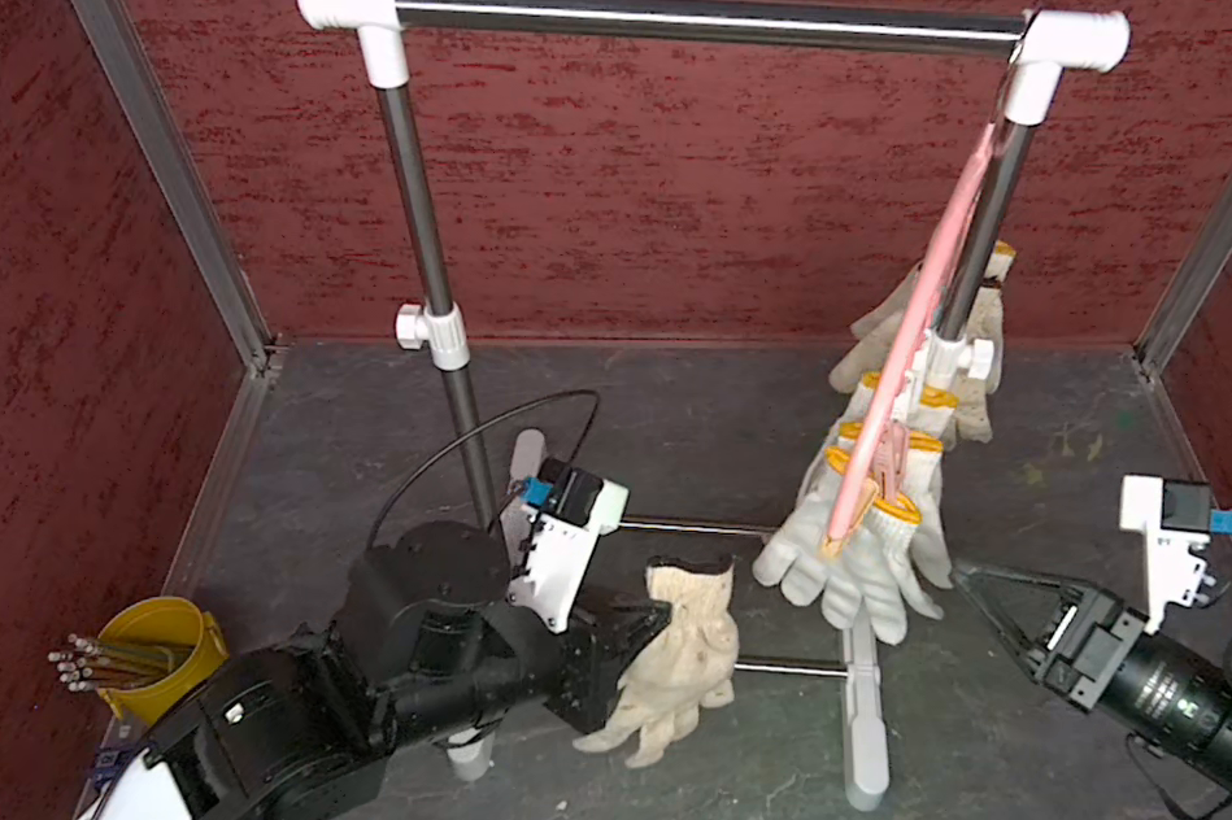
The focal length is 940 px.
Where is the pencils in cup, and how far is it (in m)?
(83, 664), 0.754 m
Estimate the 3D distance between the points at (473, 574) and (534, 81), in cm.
67.8
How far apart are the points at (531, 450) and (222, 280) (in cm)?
45.1
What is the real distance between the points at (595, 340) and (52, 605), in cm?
67.7
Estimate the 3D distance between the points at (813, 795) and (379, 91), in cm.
69.4
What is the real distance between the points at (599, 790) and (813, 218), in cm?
67.1
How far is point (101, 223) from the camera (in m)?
0.935
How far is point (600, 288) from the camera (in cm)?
118.3
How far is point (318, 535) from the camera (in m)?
1.053
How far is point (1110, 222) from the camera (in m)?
1.110
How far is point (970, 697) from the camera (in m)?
0.932
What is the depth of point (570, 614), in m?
0.532
